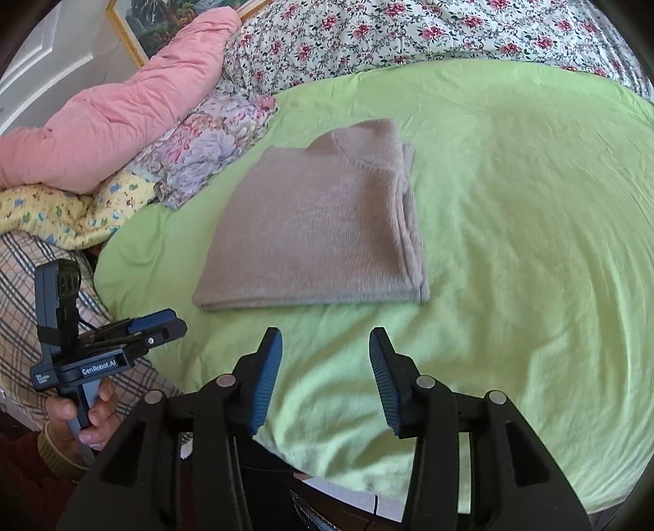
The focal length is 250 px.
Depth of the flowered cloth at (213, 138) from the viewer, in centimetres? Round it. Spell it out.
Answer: fifty-eight centimetres
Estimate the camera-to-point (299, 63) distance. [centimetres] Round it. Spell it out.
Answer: fifty-three centimetres
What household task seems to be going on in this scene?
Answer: Folding clothes
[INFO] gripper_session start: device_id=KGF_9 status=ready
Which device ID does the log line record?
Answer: The log line records the device ID KGF_9.
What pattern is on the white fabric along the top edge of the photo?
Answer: It has a pattern of small red or pink flowers with dark leaves.
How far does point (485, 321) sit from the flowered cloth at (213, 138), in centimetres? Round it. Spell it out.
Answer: seventy-three centimetres
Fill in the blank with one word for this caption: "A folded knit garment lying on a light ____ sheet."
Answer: Green
